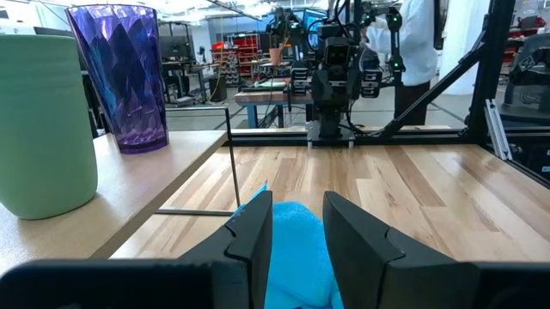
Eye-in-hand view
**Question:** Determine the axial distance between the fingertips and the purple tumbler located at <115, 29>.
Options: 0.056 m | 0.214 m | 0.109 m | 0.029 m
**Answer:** 0.214 m

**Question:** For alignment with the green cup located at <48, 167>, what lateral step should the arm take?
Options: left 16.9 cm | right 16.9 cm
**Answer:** left 16.9 cm

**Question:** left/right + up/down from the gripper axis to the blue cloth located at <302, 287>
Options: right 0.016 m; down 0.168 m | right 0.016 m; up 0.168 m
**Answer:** right 0.016 m; down 0.168 m

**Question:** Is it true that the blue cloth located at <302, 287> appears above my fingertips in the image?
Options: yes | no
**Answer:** no

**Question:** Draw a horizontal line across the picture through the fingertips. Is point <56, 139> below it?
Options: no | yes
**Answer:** no

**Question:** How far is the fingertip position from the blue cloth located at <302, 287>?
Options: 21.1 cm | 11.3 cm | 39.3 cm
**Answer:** 21.1 cm

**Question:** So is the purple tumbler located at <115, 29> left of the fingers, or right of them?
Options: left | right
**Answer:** left

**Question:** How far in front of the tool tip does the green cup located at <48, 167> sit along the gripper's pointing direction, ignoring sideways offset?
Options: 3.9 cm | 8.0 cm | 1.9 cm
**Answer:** 8.0 cm

